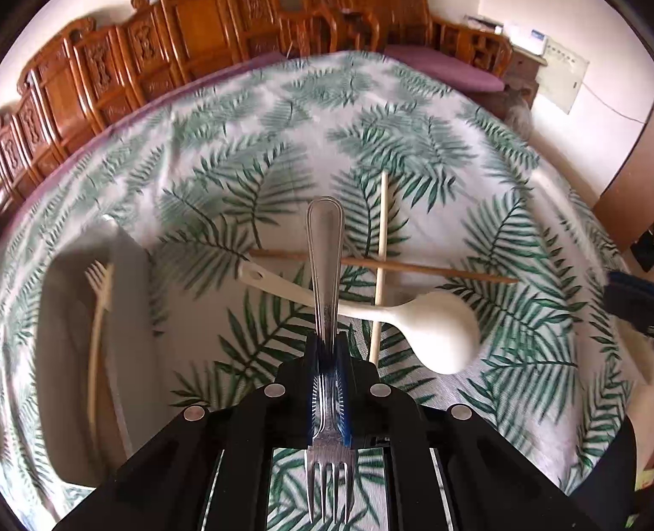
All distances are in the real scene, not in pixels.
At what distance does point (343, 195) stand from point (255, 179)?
90 mm

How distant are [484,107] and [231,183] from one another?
1.08 metres

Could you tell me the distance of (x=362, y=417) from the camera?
0.226ft

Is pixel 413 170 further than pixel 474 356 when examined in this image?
Yes

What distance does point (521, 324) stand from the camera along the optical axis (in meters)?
0.16

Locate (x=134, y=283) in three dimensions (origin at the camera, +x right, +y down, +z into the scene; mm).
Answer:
(-148, 12, 162)

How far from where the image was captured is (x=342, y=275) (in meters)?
0.19

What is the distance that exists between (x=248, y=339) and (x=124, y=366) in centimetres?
8.6

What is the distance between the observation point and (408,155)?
0.25m

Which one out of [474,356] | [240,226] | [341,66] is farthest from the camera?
[341,66]

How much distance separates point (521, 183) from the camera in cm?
23.8

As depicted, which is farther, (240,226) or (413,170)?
(413,170)

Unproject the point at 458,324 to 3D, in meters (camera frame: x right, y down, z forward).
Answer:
(0.081, 0.035, 0.143)

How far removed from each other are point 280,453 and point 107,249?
0.22 meters

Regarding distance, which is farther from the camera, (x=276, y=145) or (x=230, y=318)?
(x=276, y=145)

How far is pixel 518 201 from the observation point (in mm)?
221

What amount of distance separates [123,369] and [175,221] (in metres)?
0.16

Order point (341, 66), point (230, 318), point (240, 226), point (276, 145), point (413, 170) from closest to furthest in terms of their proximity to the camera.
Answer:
point (230, 318), point (240, 226), point (413, 170), point (276, 145), point (341, 66)

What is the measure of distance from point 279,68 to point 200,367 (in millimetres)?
564

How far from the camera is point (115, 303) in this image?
128mm

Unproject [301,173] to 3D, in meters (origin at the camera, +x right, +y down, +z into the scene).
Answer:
(-0.025, -0.089, 0.243)

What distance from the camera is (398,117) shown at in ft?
0.98

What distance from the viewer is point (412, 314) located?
148mm
